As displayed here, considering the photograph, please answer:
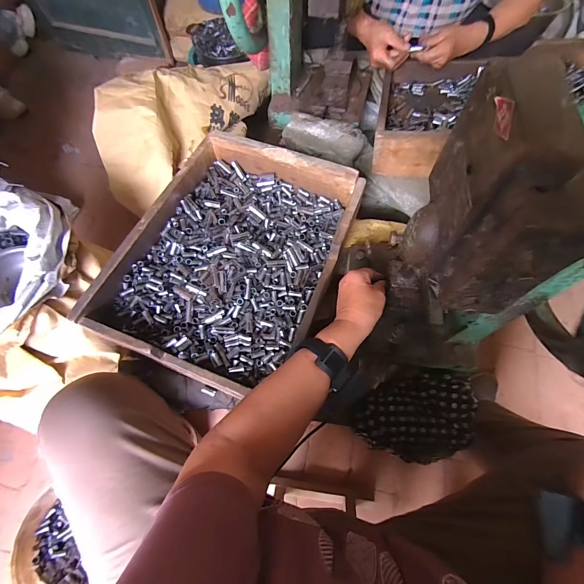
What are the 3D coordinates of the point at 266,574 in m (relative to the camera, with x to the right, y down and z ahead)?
(-0.019, 0.212, 0.228)

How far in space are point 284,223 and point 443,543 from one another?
0.579 meters

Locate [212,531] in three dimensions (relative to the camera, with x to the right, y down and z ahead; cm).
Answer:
(-6.5, 19.4, 24.6)

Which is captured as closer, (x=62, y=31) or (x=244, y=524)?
(x=244, y=524)

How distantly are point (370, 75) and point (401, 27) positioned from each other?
0.617 ft

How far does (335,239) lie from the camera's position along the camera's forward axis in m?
0.540

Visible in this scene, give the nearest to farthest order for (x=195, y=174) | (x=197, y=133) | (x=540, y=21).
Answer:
(x=195, y=174) → (x=197, y=133) → (x=540, y=21)

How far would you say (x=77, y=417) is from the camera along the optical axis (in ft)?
1.286

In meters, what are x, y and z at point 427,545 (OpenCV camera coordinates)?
(0.195, 0.364, 0.442)

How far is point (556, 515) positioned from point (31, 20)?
89.15 inches

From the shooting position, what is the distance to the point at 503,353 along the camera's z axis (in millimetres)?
870

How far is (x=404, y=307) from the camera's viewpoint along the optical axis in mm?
491

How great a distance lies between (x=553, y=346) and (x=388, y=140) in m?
0.459

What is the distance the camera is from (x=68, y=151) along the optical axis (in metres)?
1.211

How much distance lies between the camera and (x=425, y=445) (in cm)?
48.9

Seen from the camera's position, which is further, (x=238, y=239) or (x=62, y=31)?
(x=62, y=31)

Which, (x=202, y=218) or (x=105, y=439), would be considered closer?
(x=105, y=439)

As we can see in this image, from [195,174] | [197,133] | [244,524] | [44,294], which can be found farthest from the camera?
[197,133]

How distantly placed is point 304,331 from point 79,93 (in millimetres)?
1614

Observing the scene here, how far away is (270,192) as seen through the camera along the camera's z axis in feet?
2.145

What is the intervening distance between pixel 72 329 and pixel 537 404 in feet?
3.657

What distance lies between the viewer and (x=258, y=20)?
0.682m

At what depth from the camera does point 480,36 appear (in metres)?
0.684
